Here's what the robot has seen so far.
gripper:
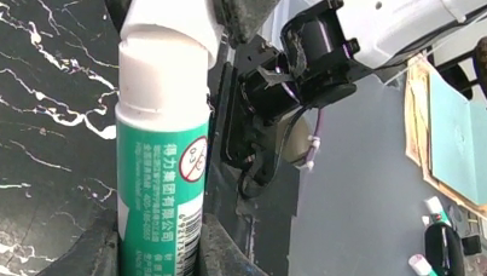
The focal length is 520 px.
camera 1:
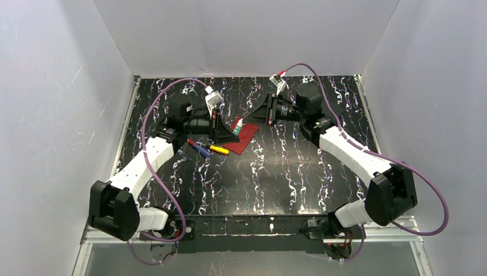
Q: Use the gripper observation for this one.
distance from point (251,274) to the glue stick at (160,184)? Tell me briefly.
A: Around 2.6 cm.
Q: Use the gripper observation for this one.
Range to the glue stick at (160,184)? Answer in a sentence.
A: The camera is 10.6 cm from the glue stick at (160,184).
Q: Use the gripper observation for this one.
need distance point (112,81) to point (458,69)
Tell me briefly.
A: Roughly 169.9 cm in a straight line.
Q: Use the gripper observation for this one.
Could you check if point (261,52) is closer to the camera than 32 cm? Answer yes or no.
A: No.
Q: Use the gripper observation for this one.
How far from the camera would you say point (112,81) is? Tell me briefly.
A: Roughly 47.7 cm.
